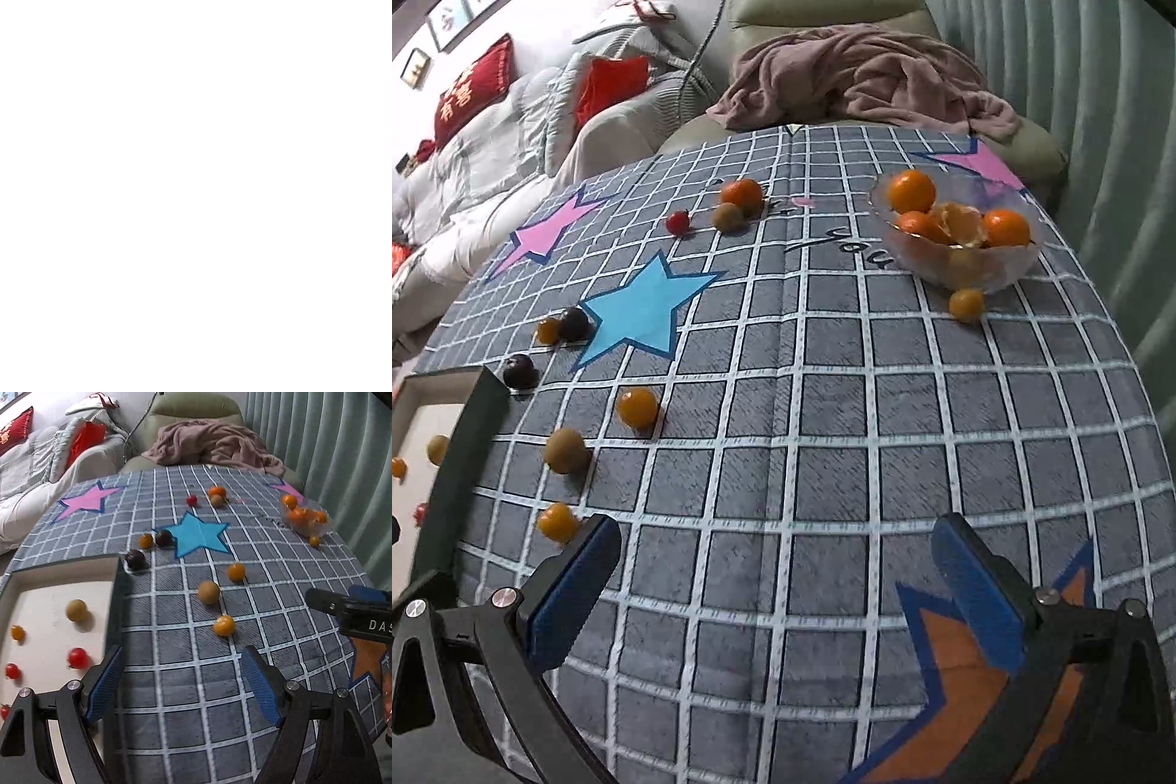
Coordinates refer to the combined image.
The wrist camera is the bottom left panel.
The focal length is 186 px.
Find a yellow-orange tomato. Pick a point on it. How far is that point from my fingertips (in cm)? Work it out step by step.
Where the fingertips would meet: at (183, 646), depth: about 13.1 cm
Yellow-orange tomato: at (223, 624), depth: about 17.9 cm
Forward = object depth - fingertip depth = 17.9 - 13.1 = 4.8 cm
Right of the fingertips: about 3.9 cm
Down from the fingertips: about -0.9 cm
Distance = sqrt(forward^2 + right^2 + down^2) = sqrt(4.8^2 + 3.9^2 + (-0.9)^2) = 6.2 cm
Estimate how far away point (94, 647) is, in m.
0.179
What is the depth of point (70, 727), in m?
0.046
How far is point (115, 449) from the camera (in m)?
0.745
